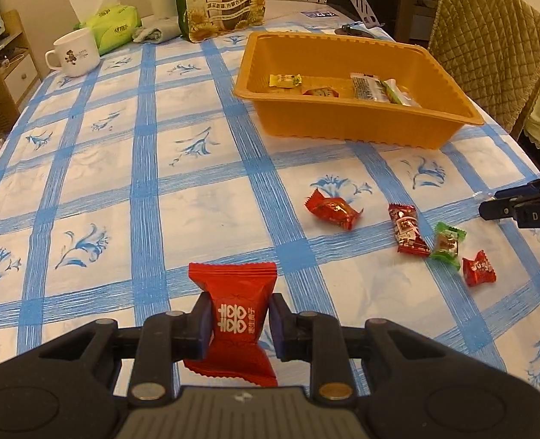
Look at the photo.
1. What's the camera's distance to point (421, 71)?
15.9 in.
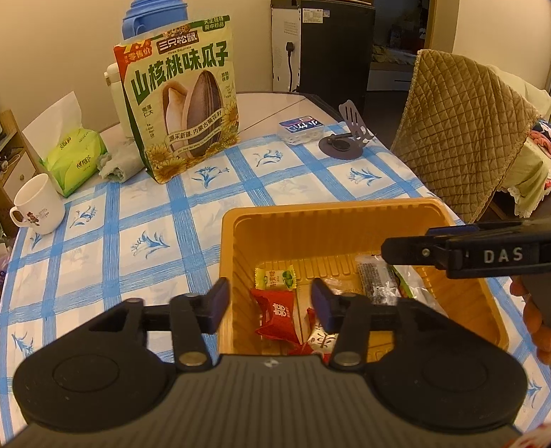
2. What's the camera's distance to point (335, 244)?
12.3 in.
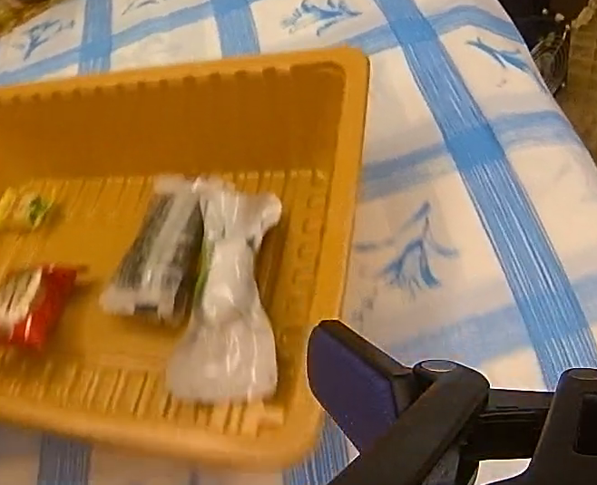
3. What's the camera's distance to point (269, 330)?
11.9 in.
